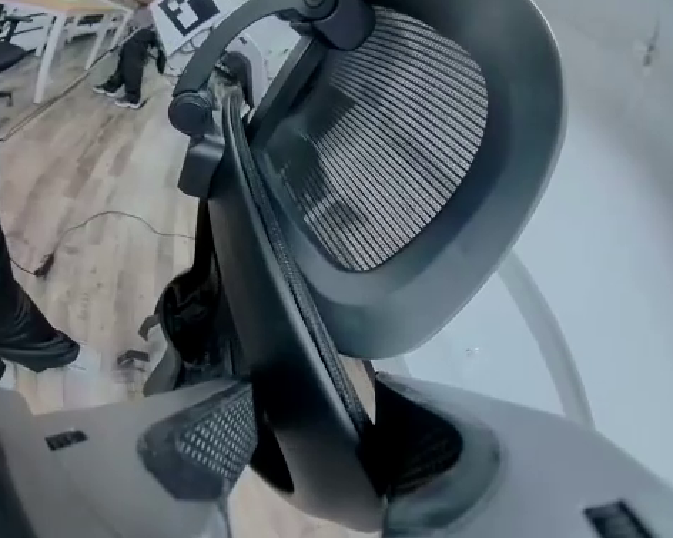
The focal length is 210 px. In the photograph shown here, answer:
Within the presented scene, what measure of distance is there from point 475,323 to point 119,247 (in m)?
2.188

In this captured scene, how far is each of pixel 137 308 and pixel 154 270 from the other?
23.1 centimetres

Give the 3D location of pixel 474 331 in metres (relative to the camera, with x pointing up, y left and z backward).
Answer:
(-0.440, -0.976, -1.371)

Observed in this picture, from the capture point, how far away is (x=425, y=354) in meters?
1.520

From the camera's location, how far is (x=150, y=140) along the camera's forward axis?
120.5 centimetres

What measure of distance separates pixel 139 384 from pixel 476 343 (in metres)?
1.899

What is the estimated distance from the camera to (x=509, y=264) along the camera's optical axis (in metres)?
1.294

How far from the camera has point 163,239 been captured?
982 millimetres

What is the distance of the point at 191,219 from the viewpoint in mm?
1221

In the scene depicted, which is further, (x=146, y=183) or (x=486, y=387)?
(x=486, y=387)

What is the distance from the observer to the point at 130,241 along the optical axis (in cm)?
80.9

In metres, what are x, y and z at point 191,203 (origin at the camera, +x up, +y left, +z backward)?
(0.464, 1.009, -1.279)

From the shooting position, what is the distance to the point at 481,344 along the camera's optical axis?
1323 millimetres

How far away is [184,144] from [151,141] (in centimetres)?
33.8

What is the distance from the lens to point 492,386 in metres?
1.209
